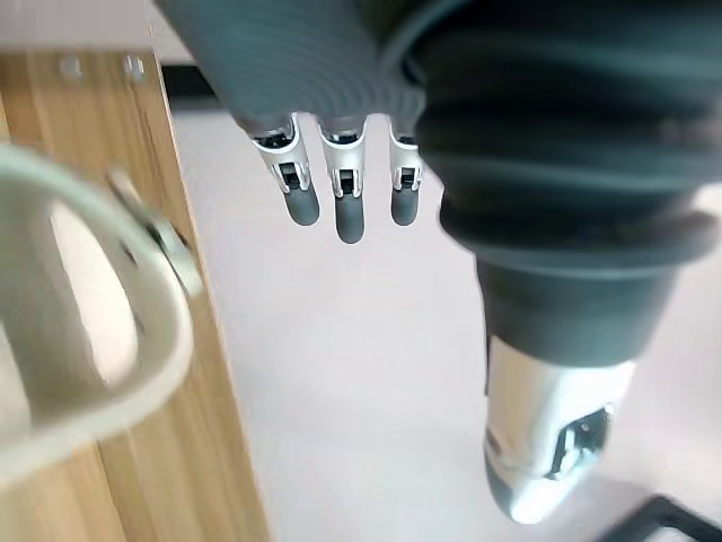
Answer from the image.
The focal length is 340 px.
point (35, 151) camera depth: 5 in
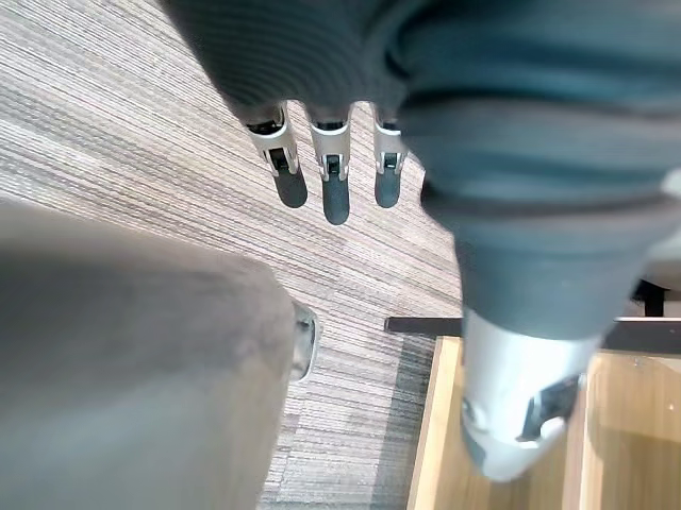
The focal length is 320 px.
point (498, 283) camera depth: 2 in
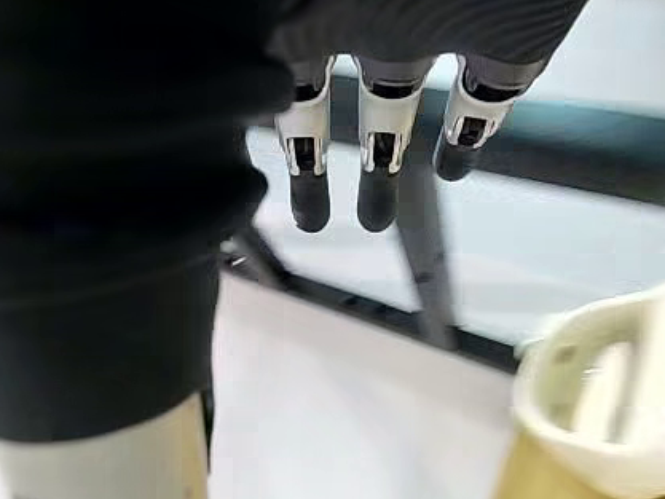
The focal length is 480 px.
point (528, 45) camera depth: 3 in
